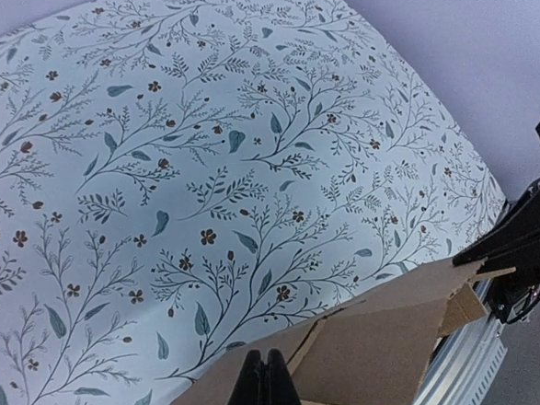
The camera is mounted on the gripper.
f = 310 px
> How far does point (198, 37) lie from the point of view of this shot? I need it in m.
About 0.407m
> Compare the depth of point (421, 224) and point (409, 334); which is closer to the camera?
Point (409, 334)
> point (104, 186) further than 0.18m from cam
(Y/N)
Y
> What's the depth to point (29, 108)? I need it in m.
About 0.289m
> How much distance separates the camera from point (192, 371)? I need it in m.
About 0.258m
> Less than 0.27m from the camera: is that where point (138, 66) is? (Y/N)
N
